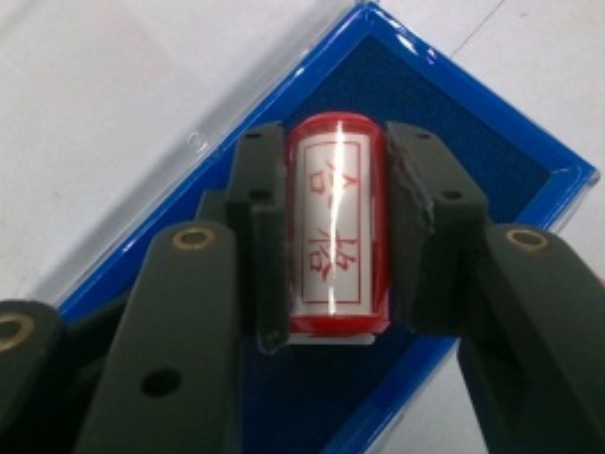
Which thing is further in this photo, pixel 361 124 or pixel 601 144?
pixel 601 144

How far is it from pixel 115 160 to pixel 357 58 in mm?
81

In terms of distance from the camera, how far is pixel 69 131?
158 mm

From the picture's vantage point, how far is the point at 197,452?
0.047 metres

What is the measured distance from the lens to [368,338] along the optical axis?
0.107m

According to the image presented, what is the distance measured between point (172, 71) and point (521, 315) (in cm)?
13.5

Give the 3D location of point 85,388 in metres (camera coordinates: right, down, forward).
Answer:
(-0.030, 0.022, 0.068)

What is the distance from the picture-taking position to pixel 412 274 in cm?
9.1

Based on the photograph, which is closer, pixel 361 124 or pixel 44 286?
pixel 361 124

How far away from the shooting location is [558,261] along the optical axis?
0.075m

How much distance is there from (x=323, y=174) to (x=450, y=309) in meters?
0.038

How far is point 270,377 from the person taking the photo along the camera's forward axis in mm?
127

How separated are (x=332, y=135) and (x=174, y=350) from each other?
6.3 centimetres

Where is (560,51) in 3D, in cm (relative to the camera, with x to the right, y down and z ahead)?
(8.3, -5.7, 15.8)

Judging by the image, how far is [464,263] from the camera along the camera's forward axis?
0.086 meters

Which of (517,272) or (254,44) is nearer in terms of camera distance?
(517,272)

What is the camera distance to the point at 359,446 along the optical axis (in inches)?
4.84

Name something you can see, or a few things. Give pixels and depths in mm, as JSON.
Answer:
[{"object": "red cylinder stamp", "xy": [336, 224], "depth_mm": 103}]
